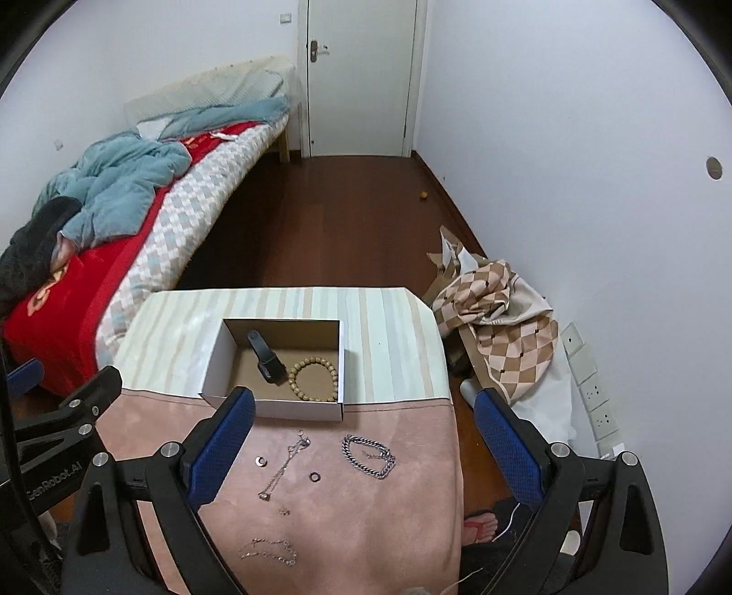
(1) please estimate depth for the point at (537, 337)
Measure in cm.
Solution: 66.9 cm.
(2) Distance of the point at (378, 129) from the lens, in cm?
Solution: 194.9 cm.
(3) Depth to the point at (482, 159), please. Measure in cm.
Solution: 107.8 cm.
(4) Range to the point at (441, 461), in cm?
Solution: 31.8 cm.
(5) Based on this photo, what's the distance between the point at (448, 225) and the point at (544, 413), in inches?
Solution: 45.2 in.
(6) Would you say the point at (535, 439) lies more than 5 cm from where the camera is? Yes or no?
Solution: Yes.
